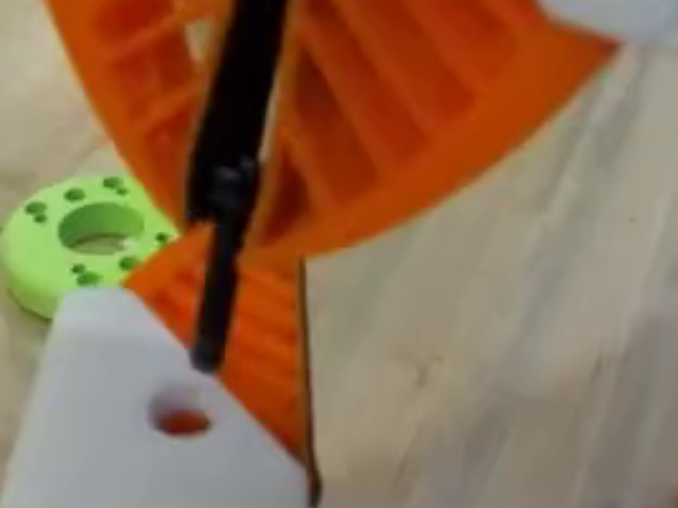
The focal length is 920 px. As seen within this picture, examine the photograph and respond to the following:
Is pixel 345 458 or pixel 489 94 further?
pixel 345 458

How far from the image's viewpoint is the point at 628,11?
10.0cm

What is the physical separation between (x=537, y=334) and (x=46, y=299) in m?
0.209

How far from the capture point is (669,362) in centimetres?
40.1

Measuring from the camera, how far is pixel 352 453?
35.2cm

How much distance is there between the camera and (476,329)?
407 millimetres

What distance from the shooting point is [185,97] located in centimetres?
14.1

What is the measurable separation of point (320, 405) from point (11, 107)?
0.275m

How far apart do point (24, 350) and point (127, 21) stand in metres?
0.270

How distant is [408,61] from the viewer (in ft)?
0.398

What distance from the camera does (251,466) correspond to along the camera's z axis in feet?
0.384

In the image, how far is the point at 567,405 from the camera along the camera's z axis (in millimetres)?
378

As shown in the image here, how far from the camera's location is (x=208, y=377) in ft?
0.384

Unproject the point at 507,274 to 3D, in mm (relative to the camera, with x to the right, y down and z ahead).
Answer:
(78, 9, 436)

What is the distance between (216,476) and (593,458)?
272 mm

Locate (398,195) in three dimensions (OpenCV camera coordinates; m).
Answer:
(0.008, -0.008, 0.129)

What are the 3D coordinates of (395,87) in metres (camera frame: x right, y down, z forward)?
(0.007, -0.022, 0.121)

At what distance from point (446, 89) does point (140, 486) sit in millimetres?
63

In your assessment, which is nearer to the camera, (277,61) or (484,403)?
(277,61)

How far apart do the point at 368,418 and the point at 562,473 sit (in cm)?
7.5

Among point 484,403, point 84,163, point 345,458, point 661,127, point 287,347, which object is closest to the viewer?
point 287,347

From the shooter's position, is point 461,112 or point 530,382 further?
point 530,382

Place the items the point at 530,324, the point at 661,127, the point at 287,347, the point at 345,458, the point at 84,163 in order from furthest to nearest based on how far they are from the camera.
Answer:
the point at 661,127, the point at 84,163, the point at 530,324, the point at 345,458, the point at 287,347
